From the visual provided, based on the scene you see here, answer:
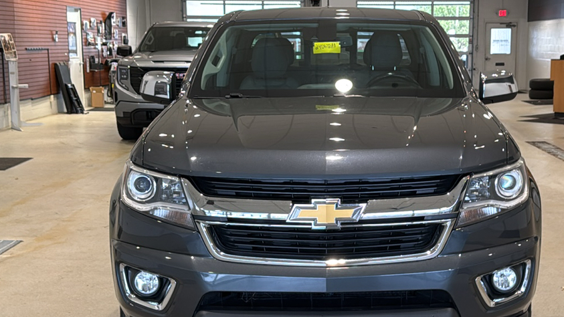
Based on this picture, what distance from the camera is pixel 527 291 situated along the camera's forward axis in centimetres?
254

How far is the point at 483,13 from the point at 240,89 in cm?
2379

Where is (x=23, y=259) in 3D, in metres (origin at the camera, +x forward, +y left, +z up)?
(5.06, 1.63, -0.64)

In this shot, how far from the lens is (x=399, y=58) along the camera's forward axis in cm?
357

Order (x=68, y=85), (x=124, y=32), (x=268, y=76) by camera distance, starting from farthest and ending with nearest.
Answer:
1. (x=124, y=32)
2. (x=68, y=85)
3. (x=268, y=76)

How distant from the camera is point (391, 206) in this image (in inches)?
95.5

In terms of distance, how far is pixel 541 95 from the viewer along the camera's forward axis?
1902cm

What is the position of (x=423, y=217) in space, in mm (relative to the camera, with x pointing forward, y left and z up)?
(2429, -442, -185)

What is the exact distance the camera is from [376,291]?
7.82ft

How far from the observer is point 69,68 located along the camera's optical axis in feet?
57.9

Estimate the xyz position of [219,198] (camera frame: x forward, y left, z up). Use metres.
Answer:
(2.50, 0.20, -0.13)

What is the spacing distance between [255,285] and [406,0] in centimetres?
2508

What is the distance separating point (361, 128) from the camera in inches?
107

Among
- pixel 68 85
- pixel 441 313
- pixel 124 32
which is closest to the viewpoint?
pixel 441 313

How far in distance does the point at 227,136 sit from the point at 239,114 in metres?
0.33

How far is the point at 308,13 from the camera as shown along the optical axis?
3.86 m

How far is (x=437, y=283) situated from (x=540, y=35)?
23323 mm

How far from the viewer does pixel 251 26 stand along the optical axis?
380 centimetres

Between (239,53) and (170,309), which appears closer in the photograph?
(170,309)

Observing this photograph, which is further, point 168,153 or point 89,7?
point 89,7

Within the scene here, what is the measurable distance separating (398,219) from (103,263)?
2909 millimetres

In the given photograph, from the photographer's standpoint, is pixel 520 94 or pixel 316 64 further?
pixel 520 94

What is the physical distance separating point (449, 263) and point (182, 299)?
2.74 ft
